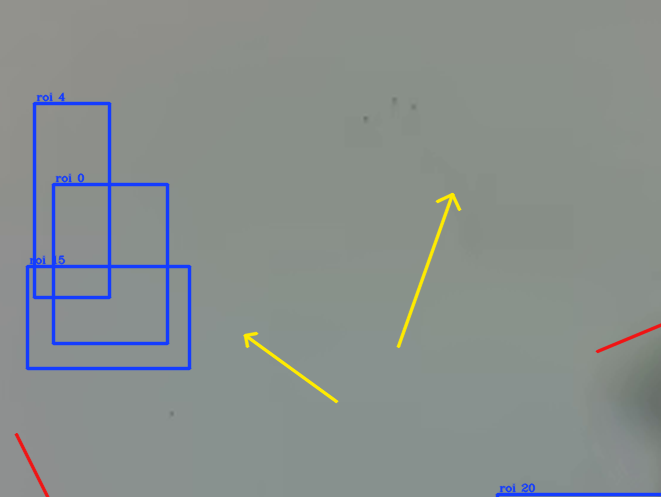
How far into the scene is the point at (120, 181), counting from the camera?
20.1 in
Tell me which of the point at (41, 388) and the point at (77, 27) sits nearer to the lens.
the point at (41, 388)
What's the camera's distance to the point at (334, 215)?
19.4 in
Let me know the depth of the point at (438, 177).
19.8 in
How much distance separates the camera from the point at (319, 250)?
19.0 in
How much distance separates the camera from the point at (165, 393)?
17.6 in
